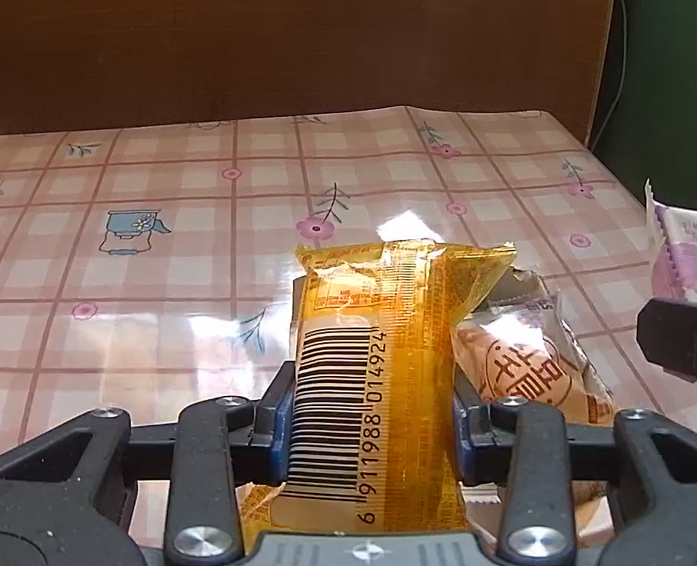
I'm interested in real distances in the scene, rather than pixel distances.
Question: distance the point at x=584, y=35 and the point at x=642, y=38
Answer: 14.2 centimetres.

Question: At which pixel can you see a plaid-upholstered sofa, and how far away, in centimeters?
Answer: Plaid-upholstered sofa not found.

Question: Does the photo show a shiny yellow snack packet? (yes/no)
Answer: Yes.

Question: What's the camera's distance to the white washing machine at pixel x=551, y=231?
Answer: White washing machine not visible.

